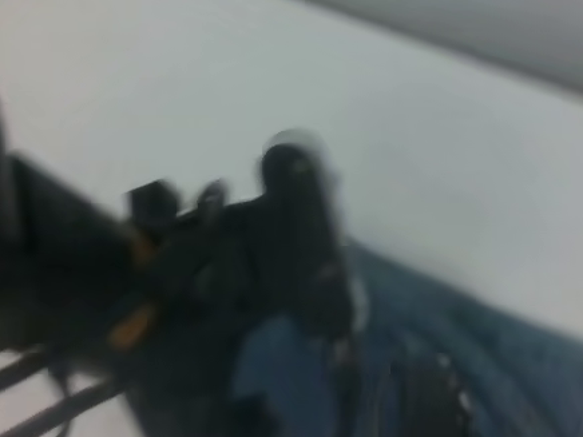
Operator: Let me know the depth of the blue cloth at (547, 382). Report lengths in cm. Number only.
Robot: 46
Operator: Determine the distance from the surface at (380, 326) to the blue cloth at (547, 382). Report lengths in cm. Number only.
Robot: 10
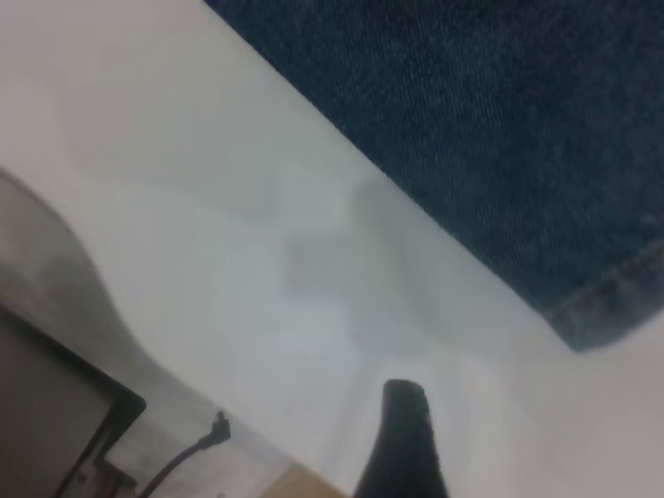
Operator: Let me know the depth of the surface at (478, 131). Report lengths in cm. Number only.
Robot: 17
Operator: Determine the distance from the surface at (478, 131) to the surface at (648, 153). Report lengths in cm. Number only.
Robot: 5
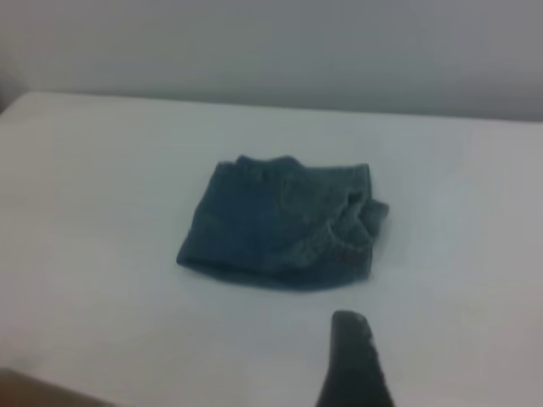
Operator: Let me know the depth of the pants at (284, 224). Report lengths in cm. Number only.
Robot: 69
Operator: Determine the distance from the surface at (66, 137) to the pants at (284, 224). Report lengths in cm. Number only.
Robot: 53
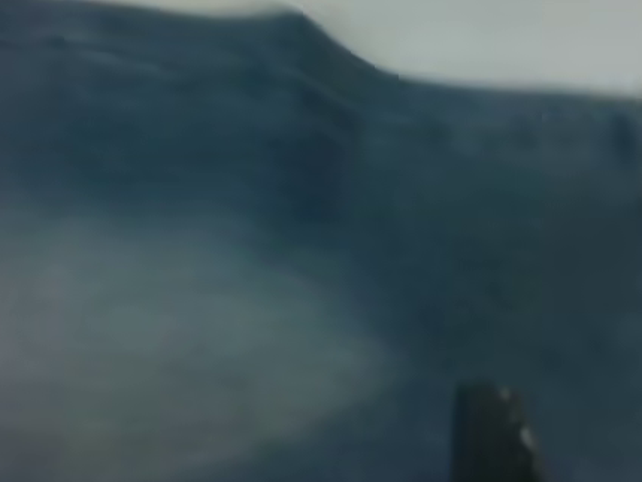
Operator: Let me know the depth of the surface at (205, 158). Report lengths in cm. Number only.
Robot: 30
Operator: Determine the distance from the surface at (632, 366) to the surface at (156, 343). Report lengths in cm. Number only.
Robot: 14
